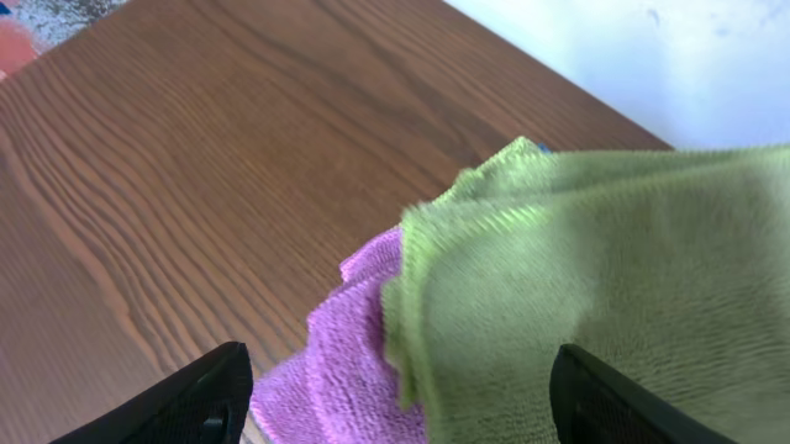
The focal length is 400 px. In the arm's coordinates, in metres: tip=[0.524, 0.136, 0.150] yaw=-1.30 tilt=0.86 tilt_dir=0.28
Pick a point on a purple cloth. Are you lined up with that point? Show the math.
Purple cloth: at (325, 398)
Where the gripper would land if lowered vertically: (396, 373)
Gap right in the picture ~ -0.026 m
Gap up in the picture ~ -0.008 m
Picture right, in the arm's axes = (cos(yaw), sin(yaw)) = (cos(-1.30), sin(-1.30)) = (0.267, -0.964)
Picture up, in the arm's axes = (-sin(yaw), cos(yaw)) = (0.964, 0.267)
Move = gap right * picture right + gap up * picture up = -0.026 * (0.267, -0.964) + (-0.008) * (0.964, 0.267) = (-0.015, 0.023) m
New position = tip + move = (0.524, 0.136) + (-0.015, 0.023) = (0.509, 0.159) m
Length of the move = sqrt((-0.015)**2 + 0.023**2) = 0.027 m
Lined up (within 0.02 m)? 0.027 >= 0.02, so no
